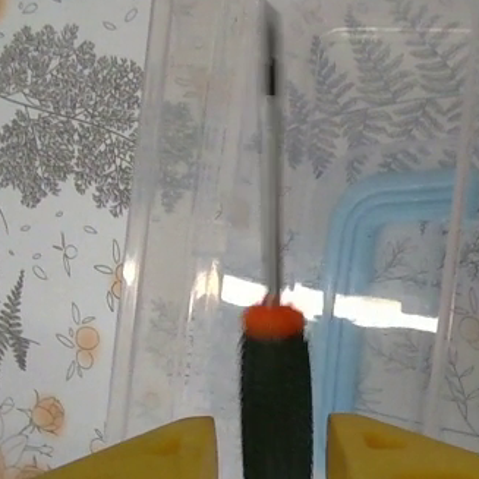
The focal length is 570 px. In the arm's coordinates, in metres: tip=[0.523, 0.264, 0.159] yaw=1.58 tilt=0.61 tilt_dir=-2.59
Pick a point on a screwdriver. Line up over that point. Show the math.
Screwdriver: at (276, 429)
Spot straight below the gripper: (281, 433)
Offset right in the picture: about -0.002 m
Offset up in the picture: about 0.001 m
Picture right, in the arm's axes = (cos(yaw), sin(yaw)) = (cos(1.58), sin(1.58)) = (-0.009, 1.000)
Picture up, in the arm's axes = (-sin(yaw), cos(yaw)) = (-1.000, -0.009)
Move = offset right * picture right + offset up * picture up = -0.002 * (-0.009, 1.000) + 0.001 * (-1.000, -0.009) = (-0.001, -0.002) m
Target = tip + move = (0.523, 0.264) + (-0.001, -0.002) = (0.522, 0.262) m
Distance to move = sqrt((-0.001)^2 + (-0.002)^2) = 0.002 m
Lined up before the move (within 0.02 m)? 0.002 < 0.02, so yes
